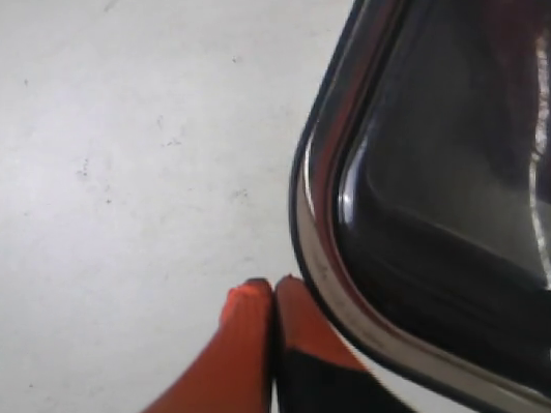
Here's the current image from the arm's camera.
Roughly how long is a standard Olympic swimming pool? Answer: About 50 metres
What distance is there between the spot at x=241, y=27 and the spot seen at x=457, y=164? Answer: 4 inches.
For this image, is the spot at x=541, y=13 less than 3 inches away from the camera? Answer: No.
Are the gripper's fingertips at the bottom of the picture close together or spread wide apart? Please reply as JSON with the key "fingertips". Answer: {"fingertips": "close together"}
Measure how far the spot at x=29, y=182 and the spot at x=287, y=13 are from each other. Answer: 5 inches.
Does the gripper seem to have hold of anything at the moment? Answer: No object can be seen held in the gripper, though its tips are right by the rim of the dark, glossy item.
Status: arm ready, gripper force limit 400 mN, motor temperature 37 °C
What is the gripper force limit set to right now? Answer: The gripper force limit is set to 400 mN.
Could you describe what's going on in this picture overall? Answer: A close-up view looks onto a pale surface scattered with small dark specks and scuffs. A dark, shiny object with a rounded corner and a rim fills the right side. Reddish-orange gripper tips reach in from the bottom, near that corner.
